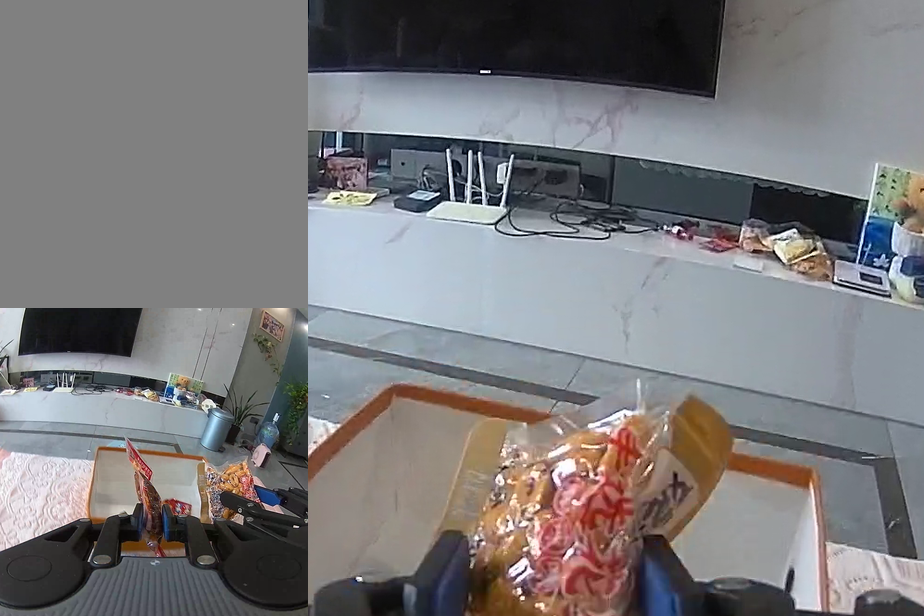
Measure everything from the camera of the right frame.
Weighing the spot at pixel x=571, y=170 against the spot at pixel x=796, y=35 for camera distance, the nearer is the spot at pixel x=796, y=35.
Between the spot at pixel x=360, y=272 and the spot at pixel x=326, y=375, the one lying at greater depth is the spot at pixel x=360, y=272.
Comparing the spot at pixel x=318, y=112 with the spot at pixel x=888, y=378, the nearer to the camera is the spot at pixel x=888, y=378.
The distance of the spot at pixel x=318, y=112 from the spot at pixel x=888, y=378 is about 6 ft.
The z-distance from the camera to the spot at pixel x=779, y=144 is 6 ft.
